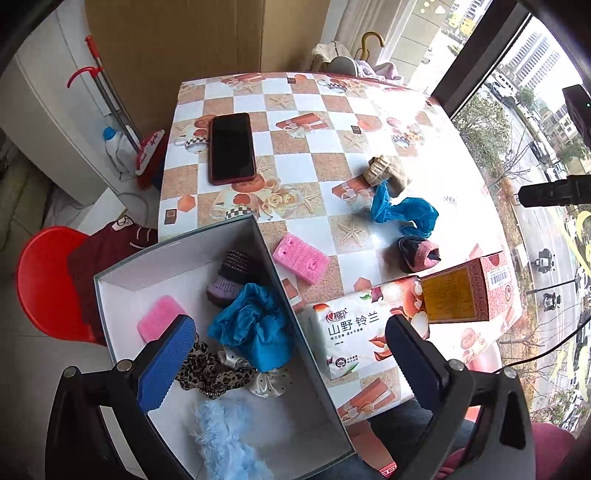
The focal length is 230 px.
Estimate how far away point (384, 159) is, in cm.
33.8
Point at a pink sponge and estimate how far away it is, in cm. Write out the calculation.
Position in the image: (294, 254)
Opposite edges: (279, 244), (324, 273)
Size in pixels = sqrt((324 - 279)^2 + (273 - 244)^2) = 54 px
Real size ≈ 7.1 cm
Depth = focal length * real size / size in pixels = 230 * 7.1 / 54 = 30.2 cm
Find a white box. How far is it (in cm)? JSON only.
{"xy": [298, 434], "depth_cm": 23.7}
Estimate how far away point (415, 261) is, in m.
0.292
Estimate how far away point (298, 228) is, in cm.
33.0
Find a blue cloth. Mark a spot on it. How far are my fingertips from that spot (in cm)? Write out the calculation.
Where the fingertips would meet: pixel (289, 310), depth ≈ 13.1 cm
Blue cloth: pixel (253, 325), depth ≈ 21.2 cm
Ahead = object depth - fingertip depth = 21.2 - 13.1 = 8.1 cm
Right of the fingertips ≈ -3.6 cm
Down from the fingertips ≈ 3.8 cm
Straight-line distance = sqrt(ahead^2 + right^2 + down^2) = sqrt(8.1^2 + (-3.6)^2 + 3.8^2) = 9.6 cm
